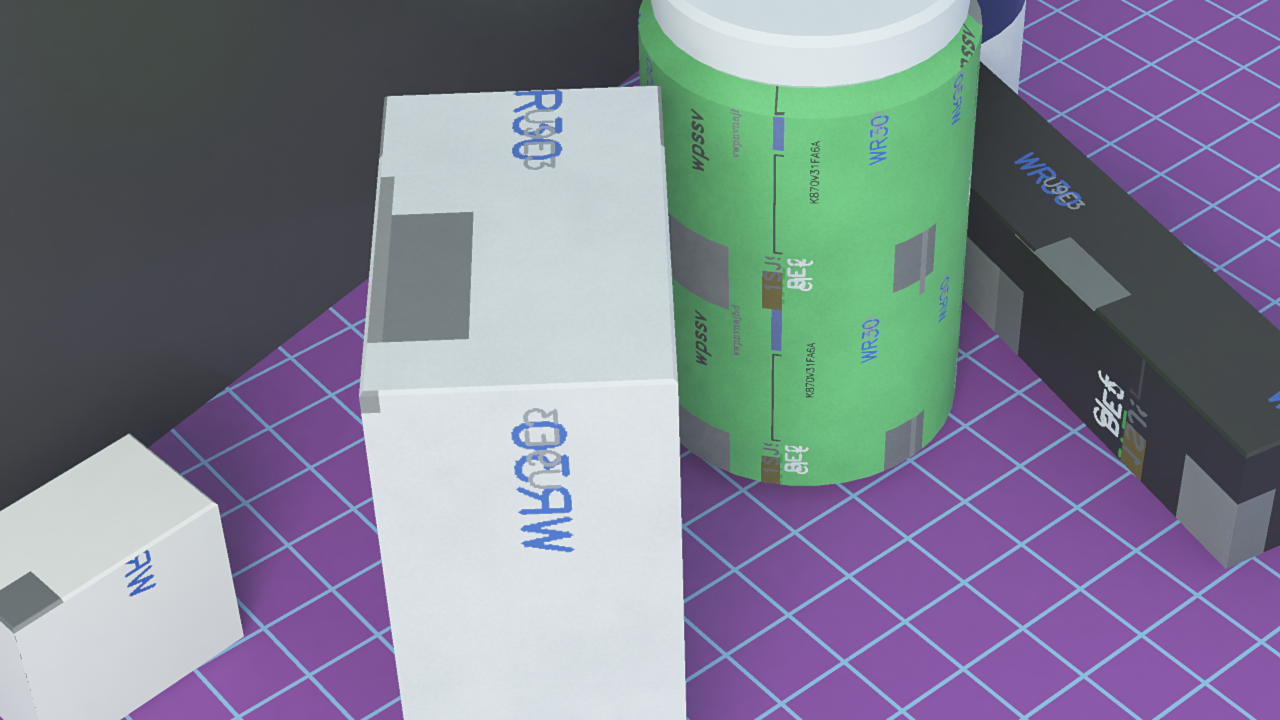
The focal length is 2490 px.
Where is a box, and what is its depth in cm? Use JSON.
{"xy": [526, 406], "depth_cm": 49.5}
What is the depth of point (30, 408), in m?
0.662
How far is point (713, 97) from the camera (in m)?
0.606
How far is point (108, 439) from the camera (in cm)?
69.3
